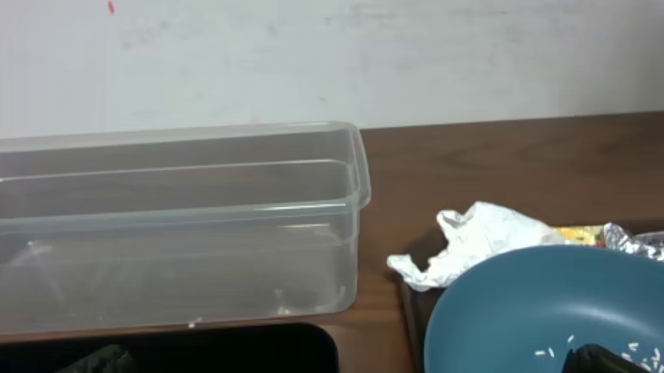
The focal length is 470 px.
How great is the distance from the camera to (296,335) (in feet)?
0.869

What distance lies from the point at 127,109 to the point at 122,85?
31 mm

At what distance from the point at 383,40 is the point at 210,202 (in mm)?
299

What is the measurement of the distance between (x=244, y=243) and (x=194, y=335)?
0.062 metres

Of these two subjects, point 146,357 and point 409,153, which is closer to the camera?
point 146,357

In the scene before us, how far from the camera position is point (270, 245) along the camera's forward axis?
11.65 inches

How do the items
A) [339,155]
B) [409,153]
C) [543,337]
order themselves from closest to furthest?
[543,337] < [339,155] < [409,153]

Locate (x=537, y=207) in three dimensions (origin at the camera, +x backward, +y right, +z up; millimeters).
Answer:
(-437, 197, -21)

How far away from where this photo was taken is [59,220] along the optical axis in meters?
0.278

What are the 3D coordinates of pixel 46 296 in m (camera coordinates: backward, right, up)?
(-0.318, -0.195, -0.075)

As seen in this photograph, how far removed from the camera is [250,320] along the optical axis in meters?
0.330

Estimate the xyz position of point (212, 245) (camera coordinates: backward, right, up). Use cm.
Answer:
(-29.6, -7.6, -3.7)

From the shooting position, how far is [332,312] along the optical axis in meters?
0.332

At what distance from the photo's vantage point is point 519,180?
483 millimetres

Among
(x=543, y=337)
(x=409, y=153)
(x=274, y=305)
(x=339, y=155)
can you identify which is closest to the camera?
(x=543, y=337)

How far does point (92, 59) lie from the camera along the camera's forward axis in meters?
0.573

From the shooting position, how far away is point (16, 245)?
0.292 m

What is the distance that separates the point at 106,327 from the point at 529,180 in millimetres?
413

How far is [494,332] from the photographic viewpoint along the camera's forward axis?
286 mm

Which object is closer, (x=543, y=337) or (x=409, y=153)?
(x=543, y=337)

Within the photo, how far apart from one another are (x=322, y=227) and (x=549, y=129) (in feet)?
1.424

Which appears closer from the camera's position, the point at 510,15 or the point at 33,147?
the point at 33,147

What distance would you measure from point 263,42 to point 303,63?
5.4 cm
